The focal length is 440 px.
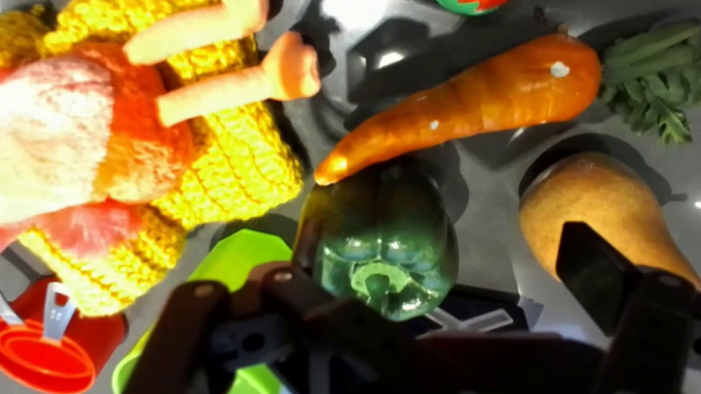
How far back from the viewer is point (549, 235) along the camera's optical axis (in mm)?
215

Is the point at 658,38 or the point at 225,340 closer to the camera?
the point at 225,340

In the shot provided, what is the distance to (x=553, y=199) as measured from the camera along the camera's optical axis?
214 millimetres

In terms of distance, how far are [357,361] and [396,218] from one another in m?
0.121

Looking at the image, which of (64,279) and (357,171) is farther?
(64,279)

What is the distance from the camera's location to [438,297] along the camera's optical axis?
0.736 ft

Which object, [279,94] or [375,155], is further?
[279,94]

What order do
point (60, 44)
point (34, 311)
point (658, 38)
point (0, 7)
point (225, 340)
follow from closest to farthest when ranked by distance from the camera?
point (225, 340), point (658, 38), point (60, 44), point (0, 7), point (34, 311)

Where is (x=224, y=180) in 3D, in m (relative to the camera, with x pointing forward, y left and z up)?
(0.266, 0.075, 0.010)

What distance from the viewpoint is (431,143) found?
20.2 centimetres

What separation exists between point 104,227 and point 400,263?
14.1 centimetres

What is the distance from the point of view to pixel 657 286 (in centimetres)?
11.2

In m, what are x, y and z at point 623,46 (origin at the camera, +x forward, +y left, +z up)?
(0.200, -0.126, 0.070)

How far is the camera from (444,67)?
0.235 metres

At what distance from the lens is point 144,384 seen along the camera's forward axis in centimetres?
8.1

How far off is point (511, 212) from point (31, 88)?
0.835 feet

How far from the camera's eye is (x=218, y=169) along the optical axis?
0.867 ft

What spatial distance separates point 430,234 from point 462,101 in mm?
62

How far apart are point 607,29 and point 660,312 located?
171 millimetres

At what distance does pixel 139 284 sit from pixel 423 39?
0.713 ft

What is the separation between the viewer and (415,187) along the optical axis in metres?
0.214

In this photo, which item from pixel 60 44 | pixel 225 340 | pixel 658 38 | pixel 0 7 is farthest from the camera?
pixel 0 7

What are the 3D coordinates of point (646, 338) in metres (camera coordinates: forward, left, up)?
(0.086, -0.058, -0.028)
